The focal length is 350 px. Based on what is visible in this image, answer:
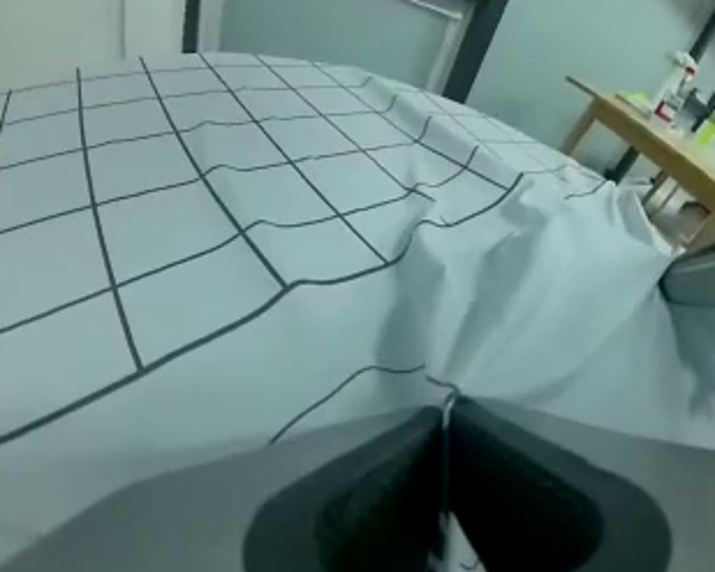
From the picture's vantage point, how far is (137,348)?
148 mm

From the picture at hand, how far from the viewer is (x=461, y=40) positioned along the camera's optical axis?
1.01 meters

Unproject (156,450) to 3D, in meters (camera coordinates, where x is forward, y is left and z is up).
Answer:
(0.126, 0.076, -0.062)

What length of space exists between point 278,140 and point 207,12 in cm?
89.7

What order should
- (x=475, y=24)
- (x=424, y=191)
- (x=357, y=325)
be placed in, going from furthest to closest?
(x=475, y=24) > (x=424, y=191) > (x=357, y=325)

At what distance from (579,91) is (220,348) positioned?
76.25 inches

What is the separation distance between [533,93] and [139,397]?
1.72 m

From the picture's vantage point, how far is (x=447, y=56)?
106.7 centimetres

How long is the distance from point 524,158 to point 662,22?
1972 mm

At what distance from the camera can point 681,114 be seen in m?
1.72

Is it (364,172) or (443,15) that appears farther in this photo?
(443,15)

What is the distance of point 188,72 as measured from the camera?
0.32 m

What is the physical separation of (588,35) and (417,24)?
0.89 metres

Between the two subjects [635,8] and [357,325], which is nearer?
[357,325]

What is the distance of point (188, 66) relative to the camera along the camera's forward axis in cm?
33.3

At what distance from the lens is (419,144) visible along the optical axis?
0.33 metres

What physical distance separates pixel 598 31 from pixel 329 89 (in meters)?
1.60

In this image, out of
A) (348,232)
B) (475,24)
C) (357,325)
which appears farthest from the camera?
(475,24)

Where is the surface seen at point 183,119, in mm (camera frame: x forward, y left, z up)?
(264, 149, 130)

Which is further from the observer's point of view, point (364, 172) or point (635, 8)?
point (635, 8)

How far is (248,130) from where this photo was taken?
0.895 feet

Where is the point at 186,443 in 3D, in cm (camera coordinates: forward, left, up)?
(13.1, 6.6, -6.0)

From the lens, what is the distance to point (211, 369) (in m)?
0.15
